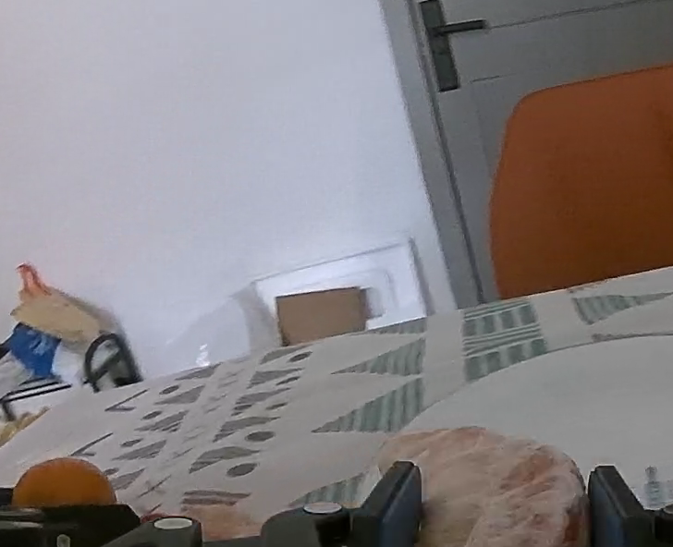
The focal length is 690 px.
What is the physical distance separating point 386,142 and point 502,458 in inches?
65.02

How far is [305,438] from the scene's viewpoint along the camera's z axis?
421mm

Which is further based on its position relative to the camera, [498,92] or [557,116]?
[498,92]

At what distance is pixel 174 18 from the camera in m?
1.767

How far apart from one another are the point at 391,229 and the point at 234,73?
0.594m

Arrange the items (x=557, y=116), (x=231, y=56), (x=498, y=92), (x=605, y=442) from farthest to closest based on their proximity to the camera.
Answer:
(x=231, y=56) > (x=498, y=92) > (x=557, y=116) > (x=605, y=442)

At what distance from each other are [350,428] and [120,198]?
1680 millimetres

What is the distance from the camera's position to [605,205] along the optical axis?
2.384 ft

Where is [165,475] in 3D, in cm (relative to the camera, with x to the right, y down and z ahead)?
(-11.3, 12.4, 41.6)

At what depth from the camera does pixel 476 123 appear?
166.0cm

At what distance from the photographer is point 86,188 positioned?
6.403 ft

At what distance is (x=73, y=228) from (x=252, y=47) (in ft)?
2.515

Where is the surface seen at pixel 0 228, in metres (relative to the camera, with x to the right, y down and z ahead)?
(-1.110, -0.154, 2.058)

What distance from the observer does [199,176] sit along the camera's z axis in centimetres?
186.7

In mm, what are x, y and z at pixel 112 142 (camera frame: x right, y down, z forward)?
(-658, -372, 1897)

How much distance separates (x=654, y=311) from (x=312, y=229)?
1.437 metres

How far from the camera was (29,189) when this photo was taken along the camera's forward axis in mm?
1997

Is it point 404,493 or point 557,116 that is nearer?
point 404,493

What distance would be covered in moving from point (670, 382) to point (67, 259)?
78.77 inches

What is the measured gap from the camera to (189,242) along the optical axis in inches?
75.74

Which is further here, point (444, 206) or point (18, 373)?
point (18, 373)

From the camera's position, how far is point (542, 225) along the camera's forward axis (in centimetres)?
71.8

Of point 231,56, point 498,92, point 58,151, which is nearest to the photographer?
point 498,92
